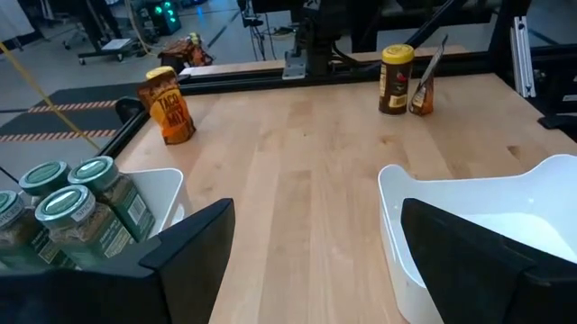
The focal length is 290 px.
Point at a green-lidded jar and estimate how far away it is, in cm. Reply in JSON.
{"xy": [96, 175], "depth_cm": 29.1}
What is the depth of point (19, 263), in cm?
29.1
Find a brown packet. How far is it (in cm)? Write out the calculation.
Location: (159, 91)
Edge pixels: (154, 78), (178, 143)
Size in the image = sqrt((178 - 154)**2 + (143 - 78)**2) = 69 px
Actual size ~ 11.7 cm
Distance = focal length * actual size / size in the image = 290 * 11.7 / 69 = 49.2 cm
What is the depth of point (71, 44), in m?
4.53
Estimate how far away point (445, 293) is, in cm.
8.1
